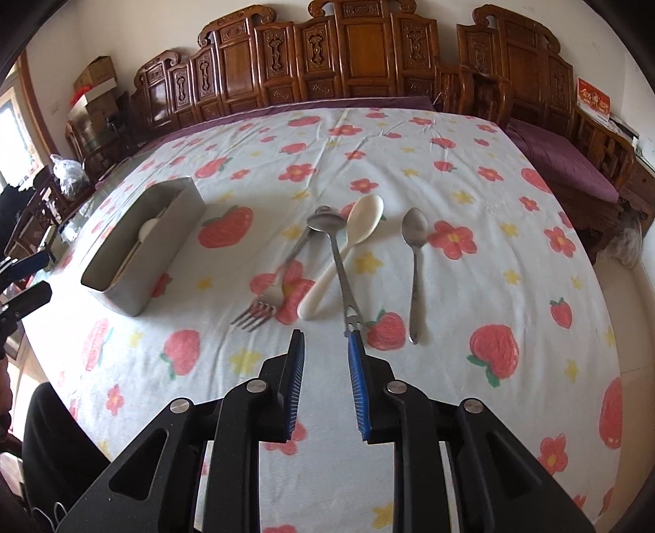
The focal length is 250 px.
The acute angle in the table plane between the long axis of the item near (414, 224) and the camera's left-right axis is 79°.
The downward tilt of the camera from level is 50°.
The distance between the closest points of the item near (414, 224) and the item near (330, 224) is 4 cm.
